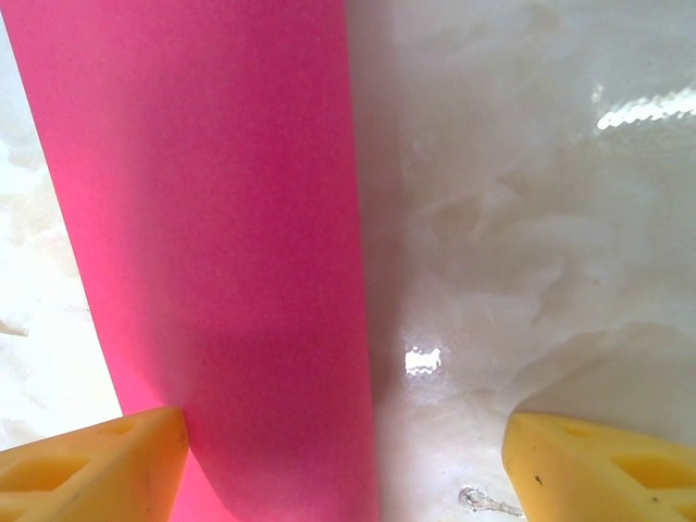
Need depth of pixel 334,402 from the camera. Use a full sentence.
The estimated depth of pixel 334,402 from the camera is 3.5 inches.
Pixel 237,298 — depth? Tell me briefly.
The photo places pixel 237,298 at a depth of 3.2 inches.
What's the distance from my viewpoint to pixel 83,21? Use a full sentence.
From where the picture was taken, pixel 83,21 is about 2.9 inches away.
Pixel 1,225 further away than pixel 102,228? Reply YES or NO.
YES.
